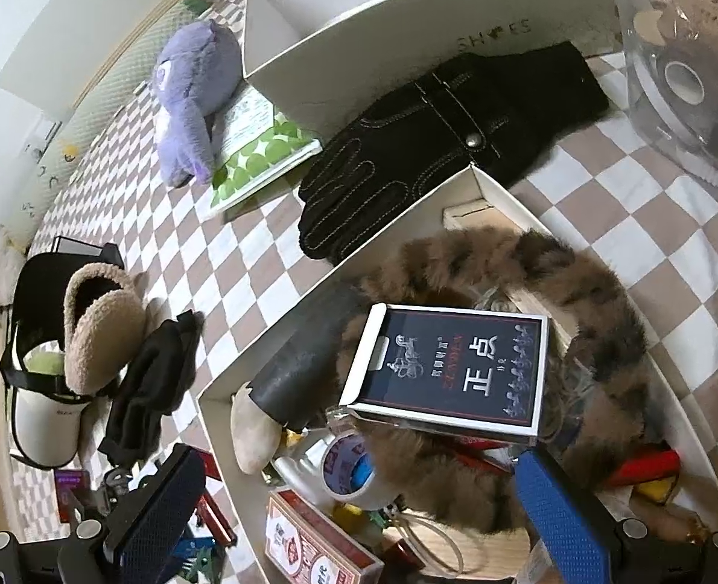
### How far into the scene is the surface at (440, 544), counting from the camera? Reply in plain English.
The camera is separated from the surface at (440, 544) by 6.8 inches.

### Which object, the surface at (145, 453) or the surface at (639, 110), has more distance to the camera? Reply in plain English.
Measured from the camera, the farther of the surface at (145, 453) and the surface at (639, 110) is the surface at (145, 453).

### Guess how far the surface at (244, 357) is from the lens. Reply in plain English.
Seen from the camera, the surface at (244, 357) lies at a depth of 10.3 inches.

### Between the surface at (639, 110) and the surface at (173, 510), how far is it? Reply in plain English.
The straight-line distance between the surface at (173, 510) and the surface at (639, 110) is 13.6 inches.

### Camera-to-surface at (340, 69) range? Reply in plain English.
Looking through the camera, the surface at (340, 69) is about 9.8 inches away.

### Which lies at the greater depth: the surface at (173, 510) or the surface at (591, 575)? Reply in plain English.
Comparing the surface at (173, 510) with the surface at (591, 575), the object at greater depth is the surface at (173, 510).

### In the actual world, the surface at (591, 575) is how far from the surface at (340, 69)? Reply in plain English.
distance from the surface at (591, 575) to the surface at (340, 69) is roughly 12.2 inches

